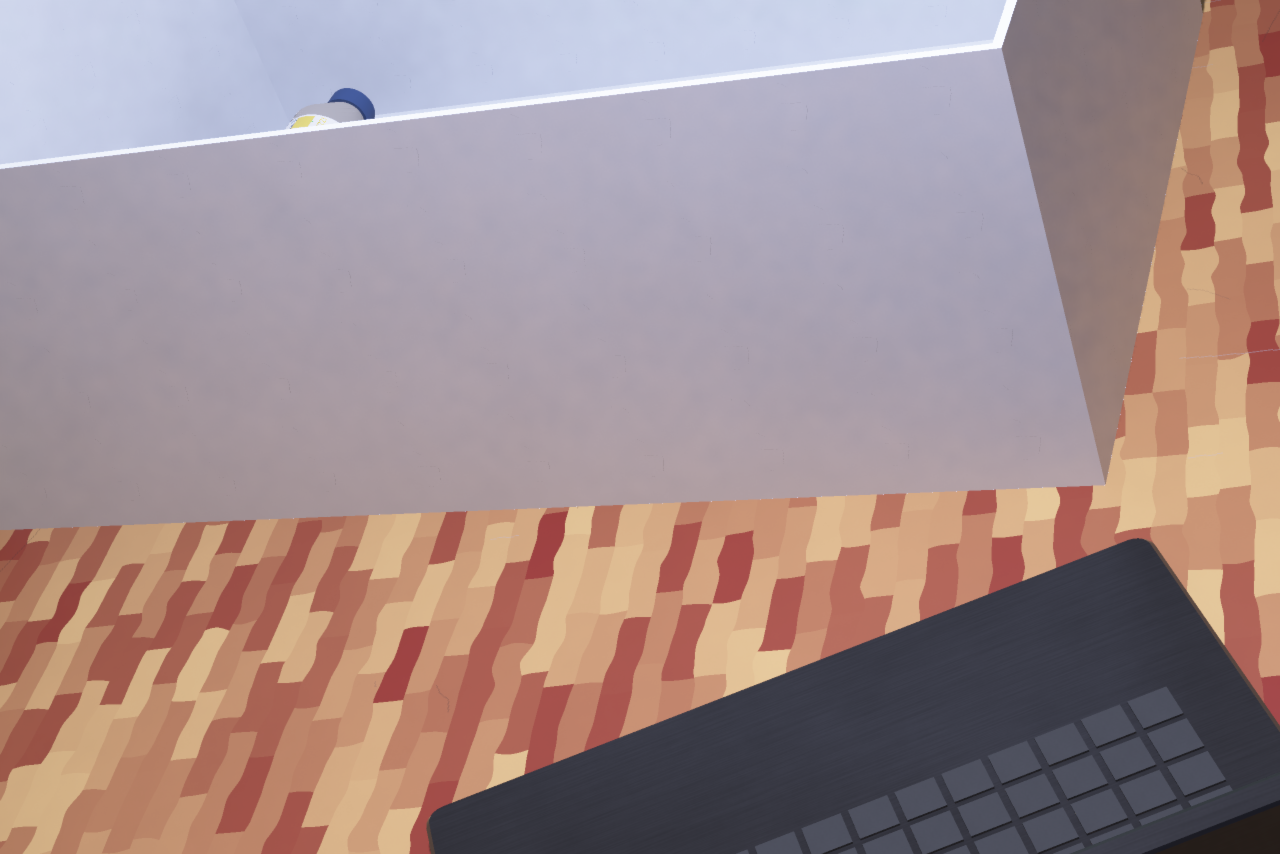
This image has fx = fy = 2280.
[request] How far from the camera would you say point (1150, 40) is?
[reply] about 113.3 cm
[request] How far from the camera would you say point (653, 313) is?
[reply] about 100.0 cm
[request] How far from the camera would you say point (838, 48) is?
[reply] about 135.3 cm
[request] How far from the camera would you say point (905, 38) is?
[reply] about 133.6 cm
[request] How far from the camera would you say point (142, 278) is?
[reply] about 107.7 cm
